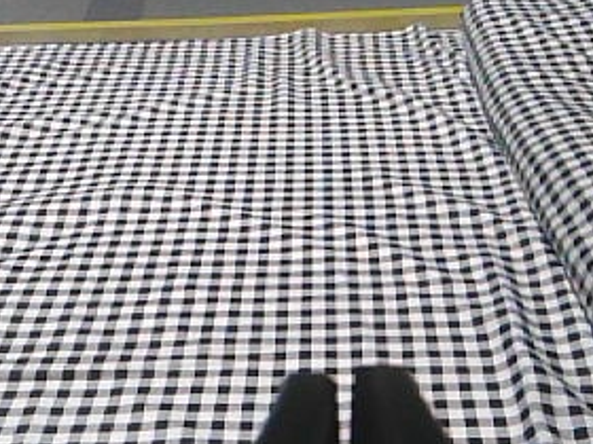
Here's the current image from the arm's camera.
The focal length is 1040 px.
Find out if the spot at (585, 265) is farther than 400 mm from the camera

Yes.

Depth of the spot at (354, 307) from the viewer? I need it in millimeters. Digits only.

918

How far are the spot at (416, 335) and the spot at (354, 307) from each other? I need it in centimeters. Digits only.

6.6

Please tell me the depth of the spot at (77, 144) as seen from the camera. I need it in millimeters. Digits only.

1237

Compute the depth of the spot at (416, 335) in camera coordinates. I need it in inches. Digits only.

34.6

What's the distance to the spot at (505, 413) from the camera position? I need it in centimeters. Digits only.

78.7

